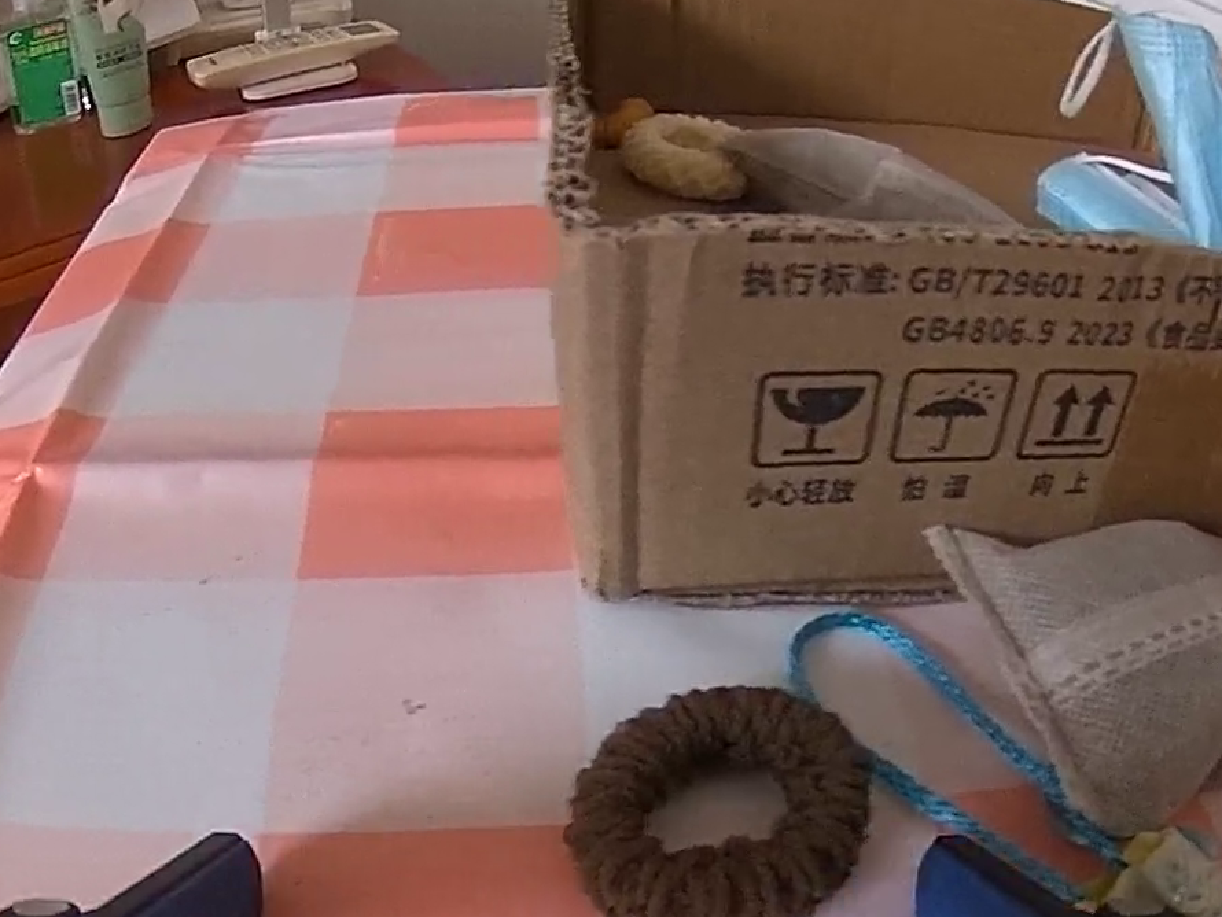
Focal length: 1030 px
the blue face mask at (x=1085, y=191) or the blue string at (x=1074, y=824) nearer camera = the blue string
